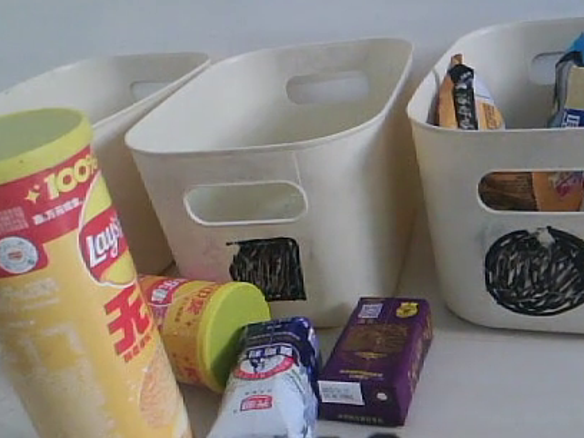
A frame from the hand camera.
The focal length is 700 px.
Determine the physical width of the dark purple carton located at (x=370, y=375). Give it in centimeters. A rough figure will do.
~5 cm.
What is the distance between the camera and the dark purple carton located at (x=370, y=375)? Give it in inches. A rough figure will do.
~16 in.
